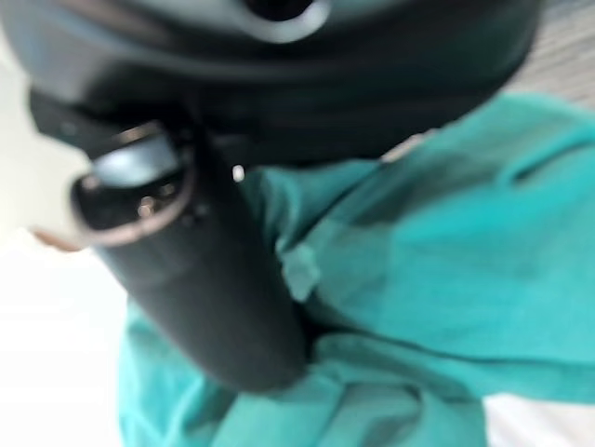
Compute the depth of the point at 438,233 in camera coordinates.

approximately 3.3in

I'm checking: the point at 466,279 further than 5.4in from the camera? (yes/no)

no

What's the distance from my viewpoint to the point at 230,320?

approximately 2.9in

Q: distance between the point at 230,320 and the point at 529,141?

approximately 3.8in

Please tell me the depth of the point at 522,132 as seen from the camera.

approximately 3.2in

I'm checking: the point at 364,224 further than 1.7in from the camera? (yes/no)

yes

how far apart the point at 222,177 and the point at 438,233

approximately 2.5in

